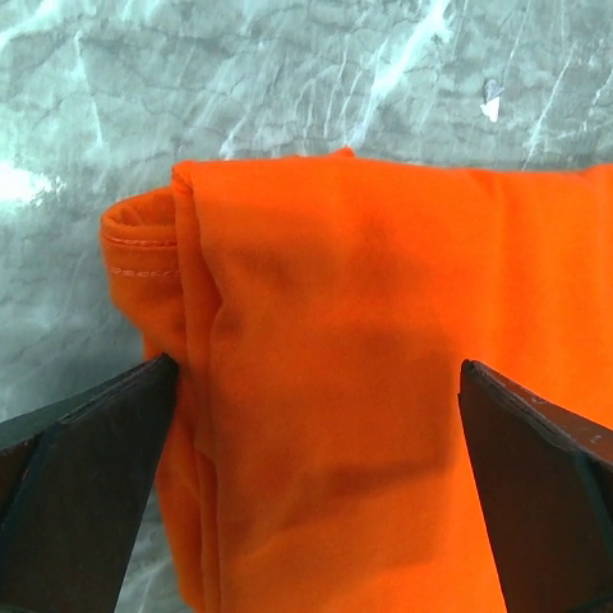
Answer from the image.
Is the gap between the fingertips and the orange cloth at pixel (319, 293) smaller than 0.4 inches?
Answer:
no
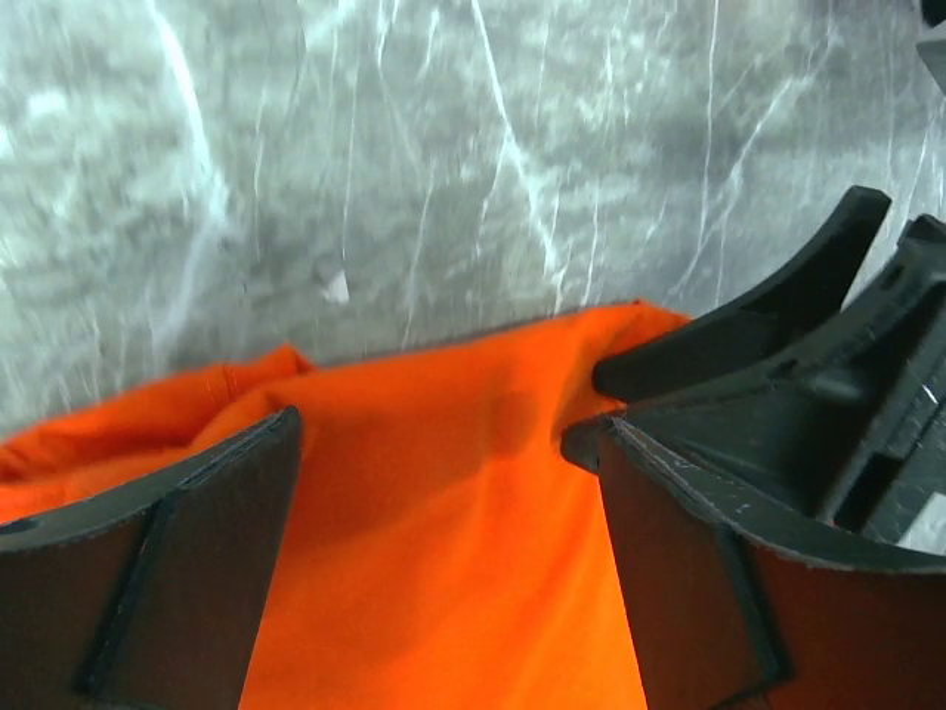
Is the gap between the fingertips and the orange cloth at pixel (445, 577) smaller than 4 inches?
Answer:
yes
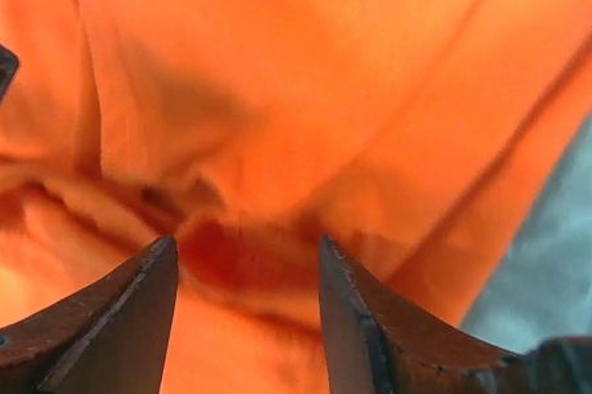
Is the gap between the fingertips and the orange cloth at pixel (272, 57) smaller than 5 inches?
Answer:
yes
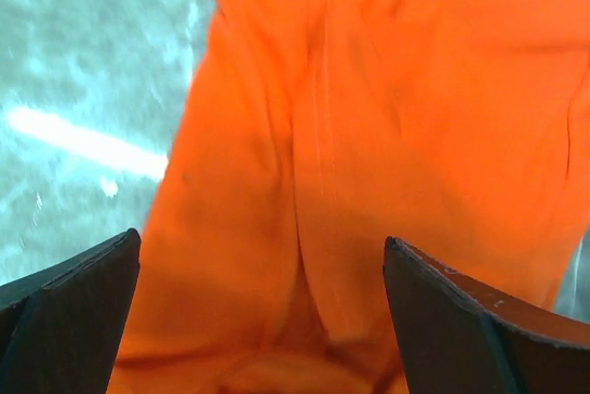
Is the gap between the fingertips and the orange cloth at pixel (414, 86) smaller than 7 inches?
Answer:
yes
